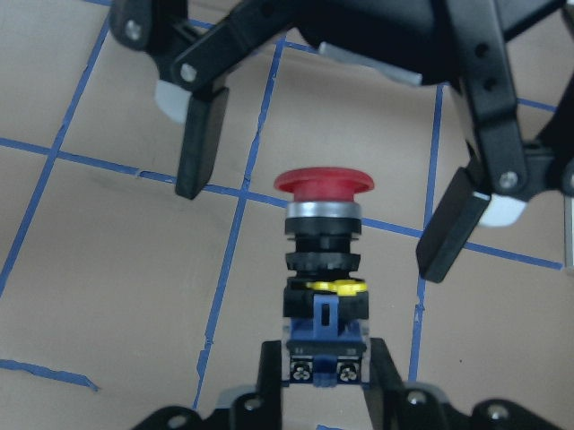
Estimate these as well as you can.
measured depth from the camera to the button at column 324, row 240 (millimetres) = 153
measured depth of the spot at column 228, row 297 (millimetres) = 475
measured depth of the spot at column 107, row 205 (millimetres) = 485
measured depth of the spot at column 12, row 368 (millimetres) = 435
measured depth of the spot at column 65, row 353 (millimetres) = 443
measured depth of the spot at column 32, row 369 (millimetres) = 437
